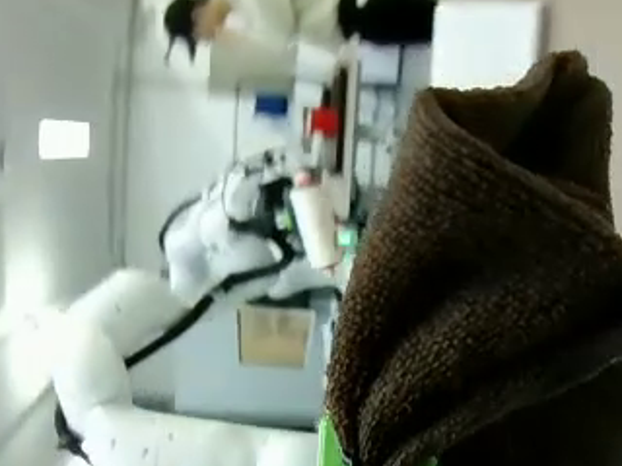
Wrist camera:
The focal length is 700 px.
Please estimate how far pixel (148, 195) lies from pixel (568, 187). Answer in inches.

Roughly 226.5 inches in a straight line.

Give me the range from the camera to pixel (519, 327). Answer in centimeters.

The camera is 11.2 centimeters from pixel (519, 327).

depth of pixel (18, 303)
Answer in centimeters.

Close to 376.8 centimeters.

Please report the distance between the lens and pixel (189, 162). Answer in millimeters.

Close to 5704 millimeters.

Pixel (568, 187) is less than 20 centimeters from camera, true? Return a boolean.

true

